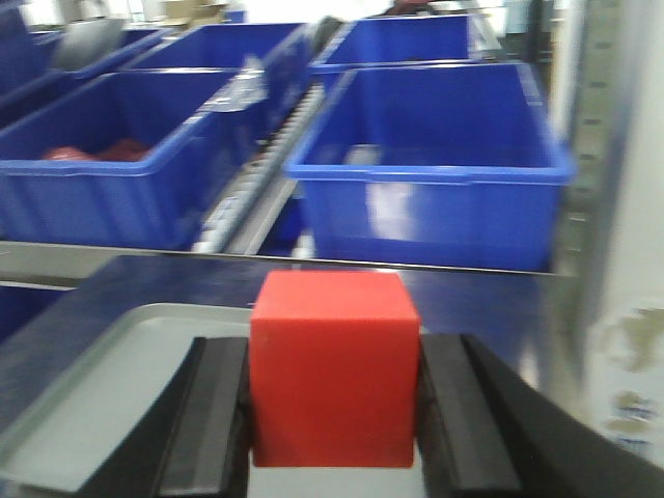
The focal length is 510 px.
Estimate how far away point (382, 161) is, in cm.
108.8
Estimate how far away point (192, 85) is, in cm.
114.1
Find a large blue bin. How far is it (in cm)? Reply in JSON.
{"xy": [422, 178], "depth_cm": 67.2}
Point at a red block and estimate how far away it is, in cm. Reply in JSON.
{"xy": [335, 341], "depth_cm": 9.9}
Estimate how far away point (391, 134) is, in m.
1.115
